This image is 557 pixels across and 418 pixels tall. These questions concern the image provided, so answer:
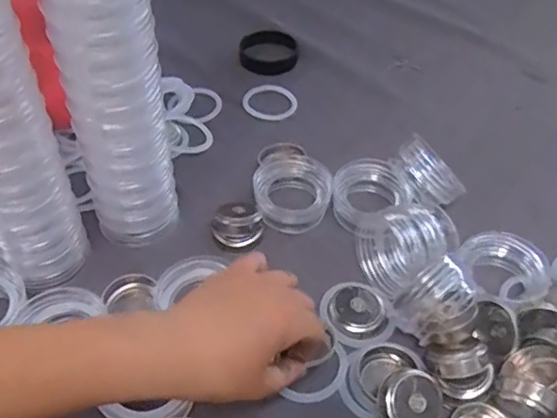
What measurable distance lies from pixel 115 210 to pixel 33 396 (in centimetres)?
21.2

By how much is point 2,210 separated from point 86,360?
16.3 cm

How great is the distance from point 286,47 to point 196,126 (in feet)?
0.54

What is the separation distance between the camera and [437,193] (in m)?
0.53

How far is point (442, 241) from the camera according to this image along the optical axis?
457 mm

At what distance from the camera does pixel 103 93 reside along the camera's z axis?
1.316 feet

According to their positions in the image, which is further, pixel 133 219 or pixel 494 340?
pixel 133 219

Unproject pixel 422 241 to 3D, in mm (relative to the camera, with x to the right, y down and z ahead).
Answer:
(110, 25, 453)

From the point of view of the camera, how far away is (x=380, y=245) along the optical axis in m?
0.49

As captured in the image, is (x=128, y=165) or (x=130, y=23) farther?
(x=128, y=165)

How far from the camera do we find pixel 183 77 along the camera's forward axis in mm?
647

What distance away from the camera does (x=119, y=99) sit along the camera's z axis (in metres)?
0.40

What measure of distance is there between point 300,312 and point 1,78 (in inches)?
8.83

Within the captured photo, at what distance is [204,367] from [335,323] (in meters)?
0.16

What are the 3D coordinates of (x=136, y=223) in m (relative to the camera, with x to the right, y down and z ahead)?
(-0.118, 0.012, 0.495)

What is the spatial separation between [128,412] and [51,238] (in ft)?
0.49

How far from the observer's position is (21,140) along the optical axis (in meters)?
0.38

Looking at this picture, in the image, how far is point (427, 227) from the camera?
46.0 cm

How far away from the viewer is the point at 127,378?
1.034 ft

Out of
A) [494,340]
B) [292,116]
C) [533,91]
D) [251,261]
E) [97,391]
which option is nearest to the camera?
[97,391]

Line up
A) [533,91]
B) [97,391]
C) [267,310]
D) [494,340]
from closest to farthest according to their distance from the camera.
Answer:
[97,391]
[267,310]
[494,340]
[533,91]

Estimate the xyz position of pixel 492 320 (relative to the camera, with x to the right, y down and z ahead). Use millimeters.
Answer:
(162, 84, 448)

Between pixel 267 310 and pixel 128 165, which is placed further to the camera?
pixel 128 165
